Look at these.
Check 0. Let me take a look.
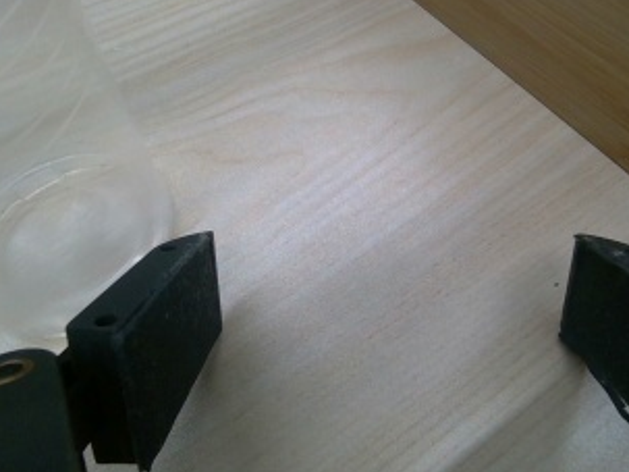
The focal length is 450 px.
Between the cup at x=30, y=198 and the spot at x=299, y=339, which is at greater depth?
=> the cup at x=30, y=198
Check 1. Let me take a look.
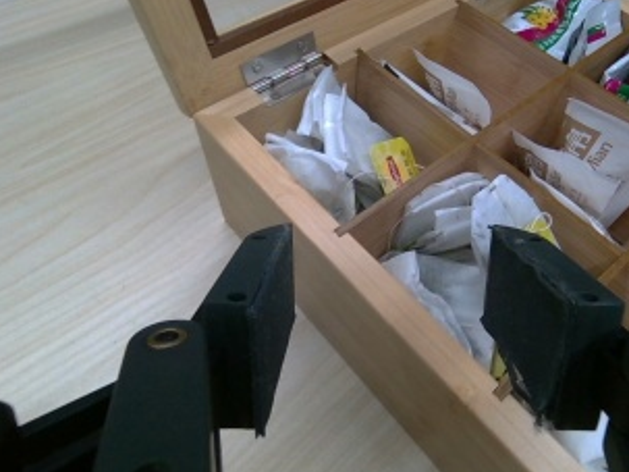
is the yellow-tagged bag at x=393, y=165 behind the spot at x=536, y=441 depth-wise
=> yes
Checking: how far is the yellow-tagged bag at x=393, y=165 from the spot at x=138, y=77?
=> about 21.1 cm
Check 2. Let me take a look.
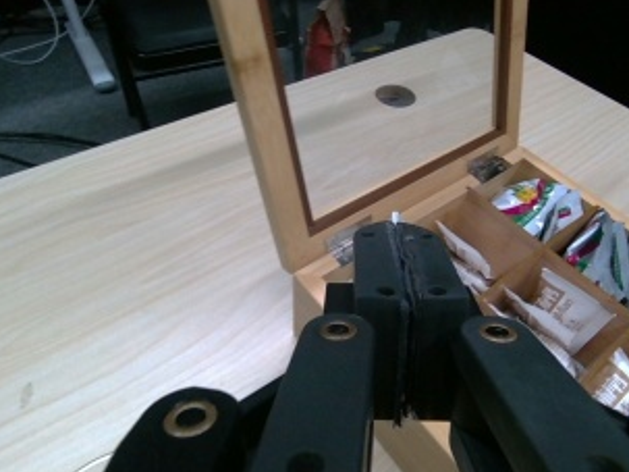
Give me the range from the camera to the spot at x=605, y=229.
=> about 30.5 cm
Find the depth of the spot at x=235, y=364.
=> about 31.6 cm
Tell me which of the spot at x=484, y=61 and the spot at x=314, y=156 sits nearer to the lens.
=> the spot at x=314, y=156
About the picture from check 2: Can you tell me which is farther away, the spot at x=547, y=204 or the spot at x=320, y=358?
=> the spot at x=547, y=204
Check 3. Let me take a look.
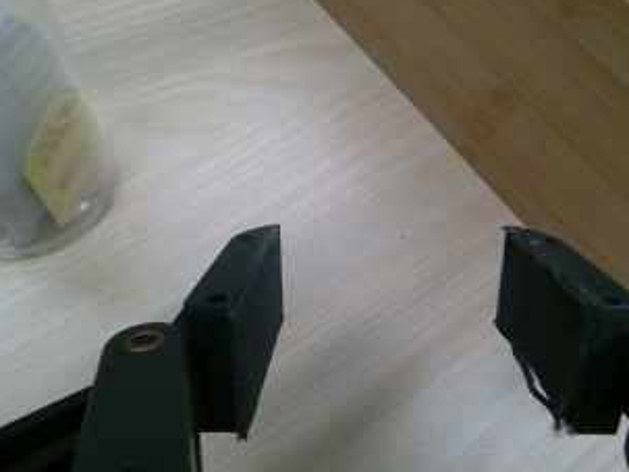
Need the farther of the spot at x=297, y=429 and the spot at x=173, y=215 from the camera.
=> the spot at x=173, y=215
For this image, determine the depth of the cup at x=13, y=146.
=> about 10.4 cm
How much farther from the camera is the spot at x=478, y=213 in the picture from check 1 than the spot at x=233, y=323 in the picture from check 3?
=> 8.7 cm
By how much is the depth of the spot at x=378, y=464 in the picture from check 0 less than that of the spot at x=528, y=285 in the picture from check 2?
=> 20.7 cm
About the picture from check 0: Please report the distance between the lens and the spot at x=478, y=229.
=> about 11.2 cm
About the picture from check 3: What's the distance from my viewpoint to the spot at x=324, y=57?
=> about 18.2 cm
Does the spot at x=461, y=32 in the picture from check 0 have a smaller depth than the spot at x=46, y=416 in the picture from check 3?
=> no
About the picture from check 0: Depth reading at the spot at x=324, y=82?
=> about 14.0 cm
